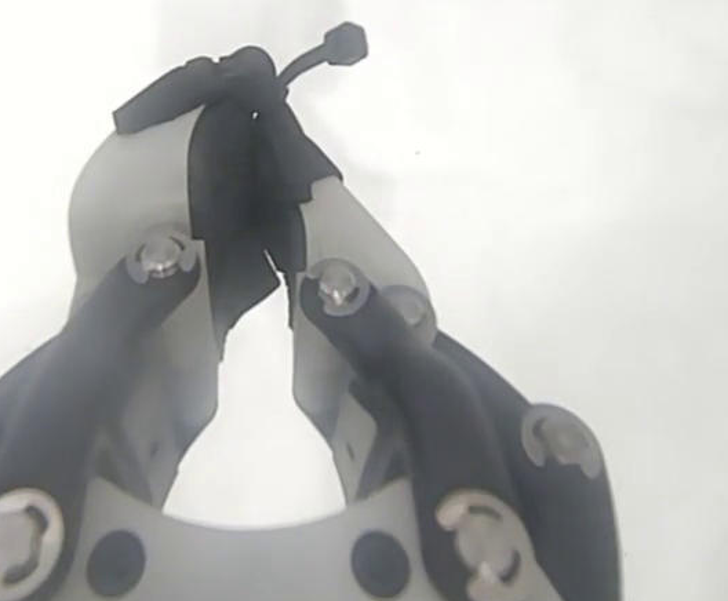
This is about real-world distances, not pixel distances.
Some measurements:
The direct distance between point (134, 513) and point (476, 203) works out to 19.6 cm.
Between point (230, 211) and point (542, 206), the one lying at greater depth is point (542, 206).
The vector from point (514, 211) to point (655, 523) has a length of 15.5 cm.
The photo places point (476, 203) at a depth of 24.4 cm.
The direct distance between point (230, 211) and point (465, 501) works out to 5.7 cm.
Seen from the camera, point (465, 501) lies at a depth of 7.4 cm.
